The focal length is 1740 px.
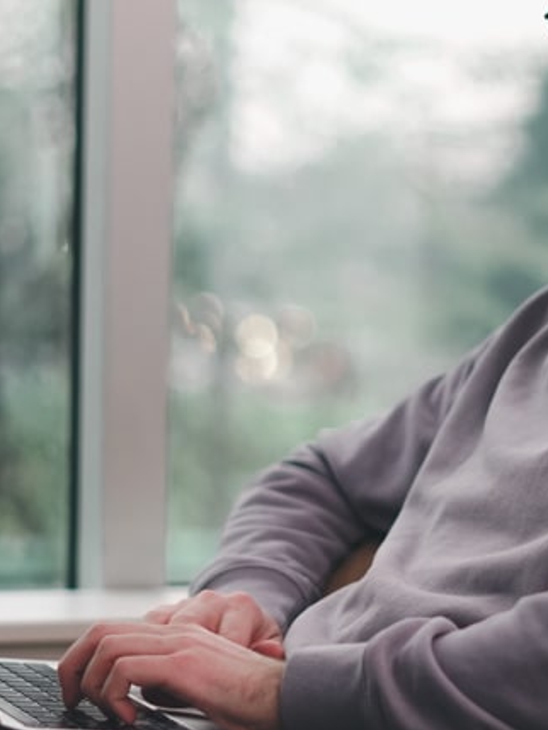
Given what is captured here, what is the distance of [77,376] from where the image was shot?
262cm

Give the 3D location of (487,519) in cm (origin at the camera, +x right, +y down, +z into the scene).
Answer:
(20, 15, 164)

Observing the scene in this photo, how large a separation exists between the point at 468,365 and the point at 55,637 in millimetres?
738

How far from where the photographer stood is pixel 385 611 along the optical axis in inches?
63.9

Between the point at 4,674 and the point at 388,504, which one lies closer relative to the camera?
the point at 4,674

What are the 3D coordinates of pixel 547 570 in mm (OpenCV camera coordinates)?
(231, 174, 1466)

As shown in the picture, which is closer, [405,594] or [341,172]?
[405,594]

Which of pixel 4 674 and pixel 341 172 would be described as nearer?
pixel 4 674

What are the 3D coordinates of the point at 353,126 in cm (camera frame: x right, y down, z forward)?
(12, -36, 261)

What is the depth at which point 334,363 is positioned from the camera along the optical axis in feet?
8.65

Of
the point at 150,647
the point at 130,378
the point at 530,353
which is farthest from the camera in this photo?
the point at 130,378

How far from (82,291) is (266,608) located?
93 centimetres

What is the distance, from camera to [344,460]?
1.99 meters

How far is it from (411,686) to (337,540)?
68 centimetres

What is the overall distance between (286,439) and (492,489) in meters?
1.02

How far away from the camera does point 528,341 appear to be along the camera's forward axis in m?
1.87

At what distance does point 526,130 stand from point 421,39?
21 centimetres

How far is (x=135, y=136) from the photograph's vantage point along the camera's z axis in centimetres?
249

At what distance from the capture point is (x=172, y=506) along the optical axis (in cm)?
264

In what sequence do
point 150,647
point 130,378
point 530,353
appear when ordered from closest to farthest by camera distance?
point 150,647 < point 530,353 < point 130,378

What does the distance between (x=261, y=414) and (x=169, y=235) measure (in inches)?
12.6

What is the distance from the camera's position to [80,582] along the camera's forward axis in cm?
261

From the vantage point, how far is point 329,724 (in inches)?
52.2
